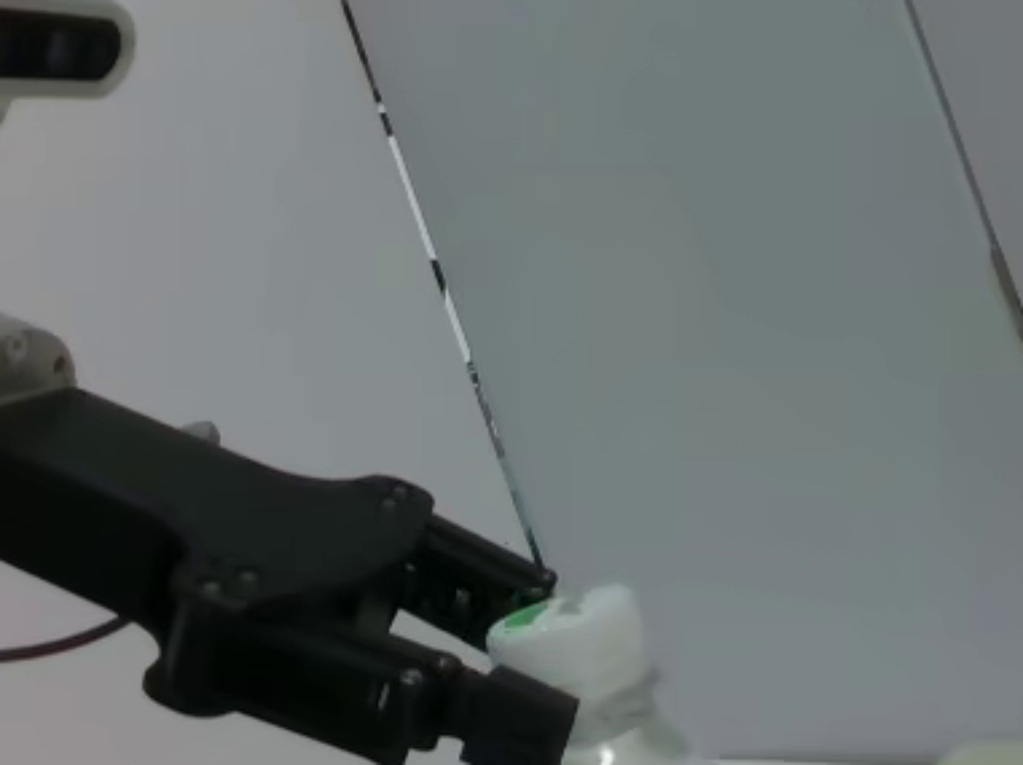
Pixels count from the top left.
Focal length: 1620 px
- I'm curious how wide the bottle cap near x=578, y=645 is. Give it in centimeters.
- Somewhere near 2.7 cm.
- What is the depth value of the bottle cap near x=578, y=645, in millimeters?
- Estimated at 322 mm.
